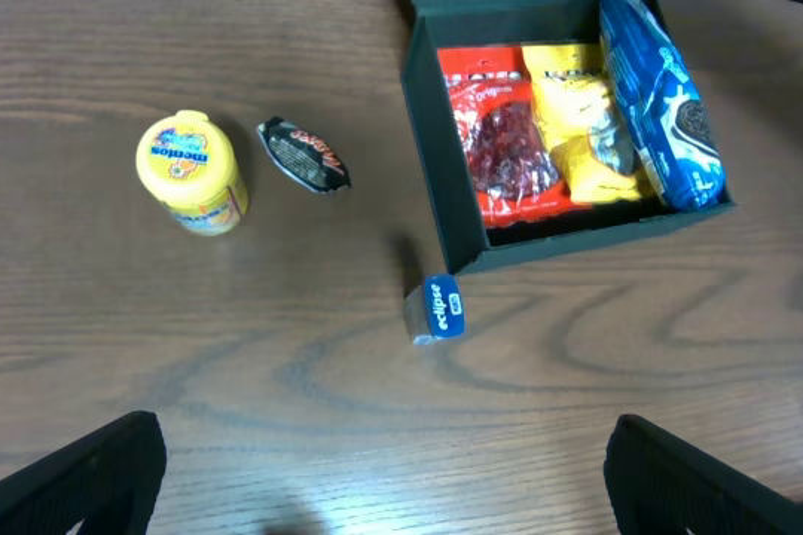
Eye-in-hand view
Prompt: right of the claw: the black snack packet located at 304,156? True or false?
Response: false

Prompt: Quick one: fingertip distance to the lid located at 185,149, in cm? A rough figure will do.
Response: 24 cm

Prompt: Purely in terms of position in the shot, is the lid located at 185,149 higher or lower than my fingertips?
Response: higher

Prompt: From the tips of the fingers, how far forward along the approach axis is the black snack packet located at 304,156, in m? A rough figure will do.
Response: 0.30 m

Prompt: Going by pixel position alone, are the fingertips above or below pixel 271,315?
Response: below

